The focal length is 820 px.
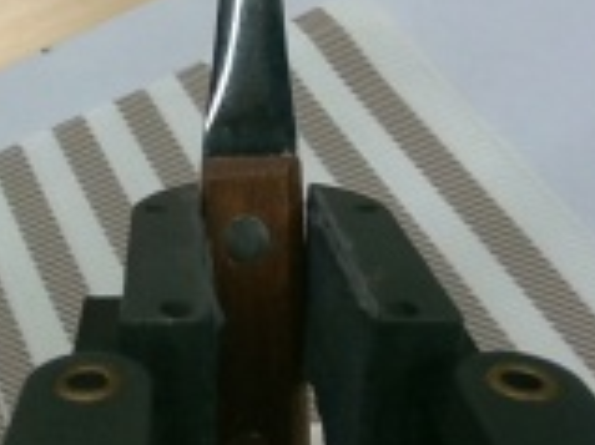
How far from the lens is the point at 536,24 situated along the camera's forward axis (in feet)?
0.928

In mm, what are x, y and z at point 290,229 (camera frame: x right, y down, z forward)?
(-1, 1, 98)

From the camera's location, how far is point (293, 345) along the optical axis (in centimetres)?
9.7

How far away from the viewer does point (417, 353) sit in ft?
0.249

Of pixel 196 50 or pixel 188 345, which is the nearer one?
pixel 188 345

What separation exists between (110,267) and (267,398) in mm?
145

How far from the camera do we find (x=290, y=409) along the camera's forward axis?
0.096 metres

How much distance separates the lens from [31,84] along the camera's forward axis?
0.271 meters

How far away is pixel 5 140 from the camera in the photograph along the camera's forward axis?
257 mm

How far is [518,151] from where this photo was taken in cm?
25.2

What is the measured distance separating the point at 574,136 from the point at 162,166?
125 mm

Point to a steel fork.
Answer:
(248, 69)

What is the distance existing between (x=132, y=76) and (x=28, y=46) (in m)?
0.062

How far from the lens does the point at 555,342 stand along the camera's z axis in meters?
0.220

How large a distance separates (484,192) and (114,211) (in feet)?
0.357

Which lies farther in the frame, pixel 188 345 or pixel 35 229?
pixel 35 229

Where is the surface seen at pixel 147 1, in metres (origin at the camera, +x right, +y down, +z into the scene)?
(-0.060, -0.087, 0.314)
